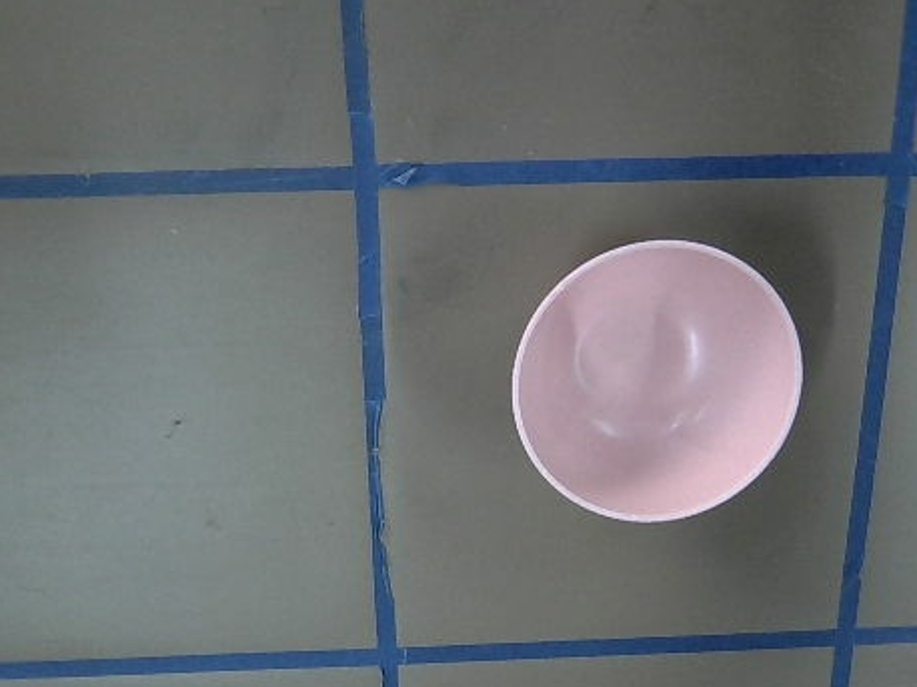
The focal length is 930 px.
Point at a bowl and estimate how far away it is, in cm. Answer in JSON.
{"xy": [659, 369], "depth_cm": 42.8}
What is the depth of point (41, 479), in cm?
43.6
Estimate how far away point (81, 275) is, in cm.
40.8
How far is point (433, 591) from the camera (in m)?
0.46
